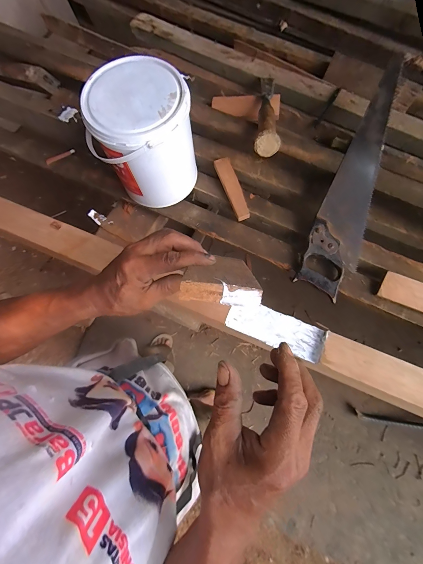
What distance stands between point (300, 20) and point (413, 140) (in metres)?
0.40

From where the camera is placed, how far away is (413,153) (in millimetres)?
575

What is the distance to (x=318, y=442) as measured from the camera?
1.18m

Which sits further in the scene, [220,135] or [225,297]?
[220,135]

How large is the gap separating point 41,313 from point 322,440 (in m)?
1.30

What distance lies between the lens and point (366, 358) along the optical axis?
403 millimetres

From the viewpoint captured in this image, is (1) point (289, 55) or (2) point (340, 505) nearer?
(1) point (289, 55)

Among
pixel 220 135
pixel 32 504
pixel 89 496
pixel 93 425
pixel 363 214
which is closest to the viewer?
pixel 32 504

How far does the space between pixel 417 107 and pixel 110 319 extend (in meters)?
1.36

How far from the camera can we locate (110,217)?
2.076 feet

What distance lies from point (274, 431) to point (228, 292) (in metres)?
0.11

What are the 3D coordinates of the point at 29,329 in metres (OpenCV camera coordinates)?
(-0.229, 0.059, 0.330)

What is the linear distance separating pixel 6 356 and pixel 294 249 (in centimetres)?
51.7

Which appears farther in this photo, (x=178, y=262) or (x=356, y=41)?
(x=356, y=41)

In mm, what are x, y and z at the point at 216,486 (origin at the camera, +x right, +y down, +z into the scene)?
(4, 161, 206)

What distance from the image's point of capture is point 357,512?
1.08m

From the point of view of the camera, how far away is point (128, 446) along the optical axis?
11.73 inches

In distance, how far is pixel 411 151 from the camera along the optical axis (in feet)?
1.89

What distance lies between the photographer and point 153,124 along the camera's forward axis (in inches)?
16.27

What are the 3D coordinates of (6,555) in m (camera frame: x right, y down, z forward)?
(-0.113, 0.150, 0.144)

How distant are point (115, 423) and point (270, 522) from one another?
1.20 meters

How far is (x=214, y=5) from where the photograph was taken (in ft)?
2.25

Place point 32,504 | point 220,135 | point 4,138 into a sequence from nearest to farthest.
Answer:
point 32,504
point 220,135
point 4,138
